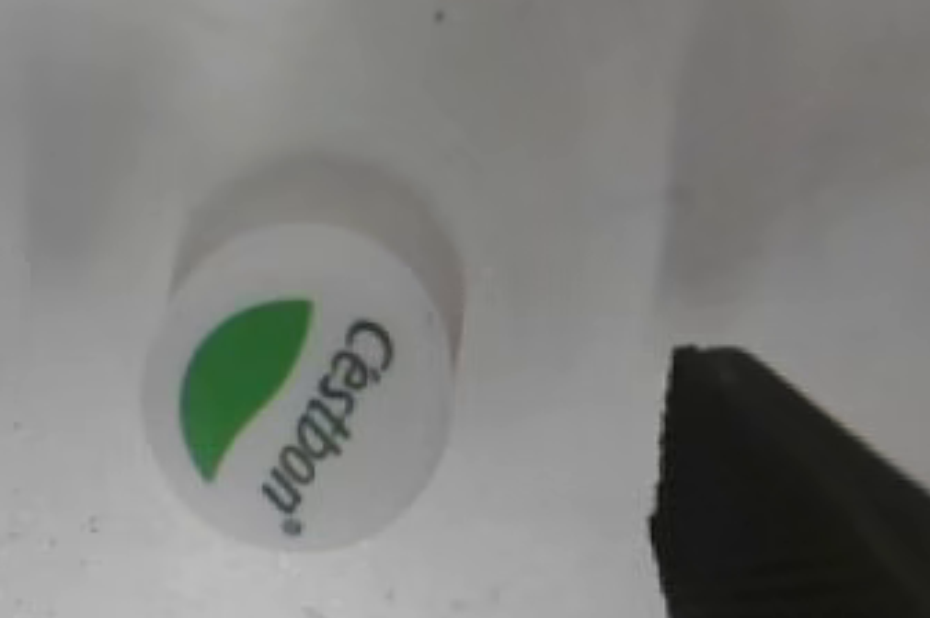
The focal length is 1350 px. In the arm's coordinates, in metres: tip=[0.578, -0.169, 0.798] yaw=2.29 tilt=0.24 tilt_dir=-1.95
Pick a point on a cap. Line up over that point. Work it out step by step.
Cap: at (302, 384)
Spot straight below the gripper: (327, 407)
Offset right in the picture ≈ -0.002 m
Offset up in the picture ≈ 0.002 m
Picture right, in the arm's axes = (cos(yaw), sin(yaw)) = (cos(2.29), sin(2.29)) = (-0.659, 0.752)
Picture up, in the arm's axes = (-sin(yaw), cos(yaw)) = (-0.752, -0.659)
Move = offset right × picture right + offset up × picture up = -0.002 × (-0.659, 0.752) + 0.002 × (-0.752, -0.659) = (0.000, -0.003) m
New position = tip + move = (0.578, -0.169) + (0.000, -0.003) = (0.578, -0.172) m
Length of the move = √(0.000² + (-0.003)²) = 0.003 m
Lined up to begin with (within 0.02 m)? 0.003 < 0.02, so yes
